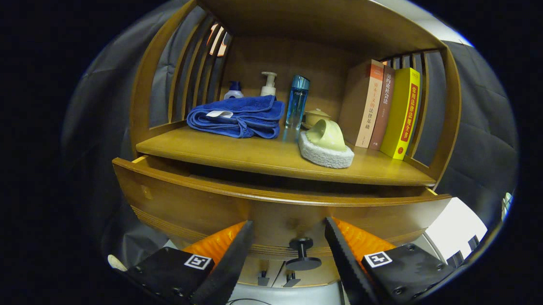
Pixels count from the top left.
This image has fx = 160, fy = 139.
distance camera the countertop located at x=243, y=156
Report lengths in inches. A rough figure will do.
8

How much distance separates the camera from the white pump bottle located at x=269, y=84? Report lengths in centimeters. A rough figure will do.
45

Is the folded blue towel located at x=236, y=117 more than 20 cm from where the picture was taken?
Yes

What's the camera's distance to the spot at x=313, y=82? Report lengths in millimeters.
466

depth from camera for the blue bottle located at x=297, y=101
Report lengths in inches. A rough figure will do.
17

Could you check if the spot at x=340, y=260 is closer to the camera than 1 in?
No

